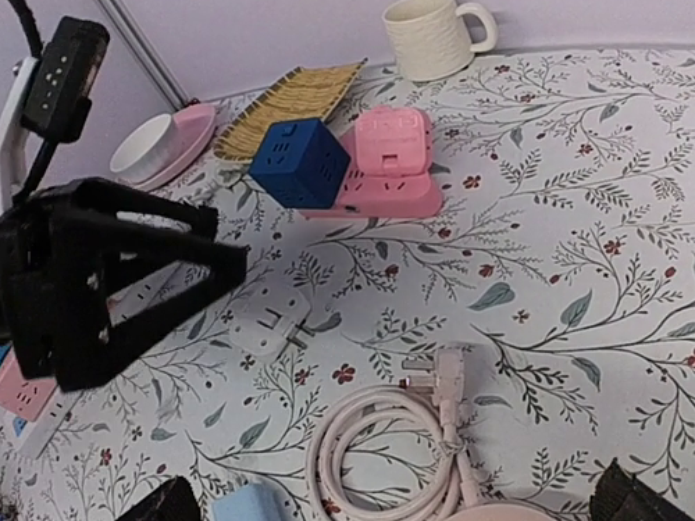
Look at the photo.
<question>Measuring distance in pixels from the image's bottom edge, which of the pale blue plug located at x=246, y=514 or the white adapter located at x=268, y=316 is closer?
A: the pale blue plug B: the white adapter</question>
<answer>A</answer>
<question>Which sideways error, right or left from the camera's view, does the gripper have when the white adapter is the reference?
A: left B: right</question>
<answer>B</answer>
<question>Would a rightward sideways sweep of the gripper, in the camera's view, be the direction that could clip the pale blue plug?
A: no B: yes</question>
<answer>A</answer>
<question>If pixels are streamed from the bottom row upward, does the blue cube located at x=299, y=164 arrive before the pale blue plug?
A: no B: yes</question>
<answer>A</answer>
<question>Sliding a ruler held flat across the picture from its bottom edge upward, which of the white adapter or the blue cube located at x=299, y=164 does the ruler reach first?
A: the blue cube B: the white adapter</question>
<answer>B</answer>
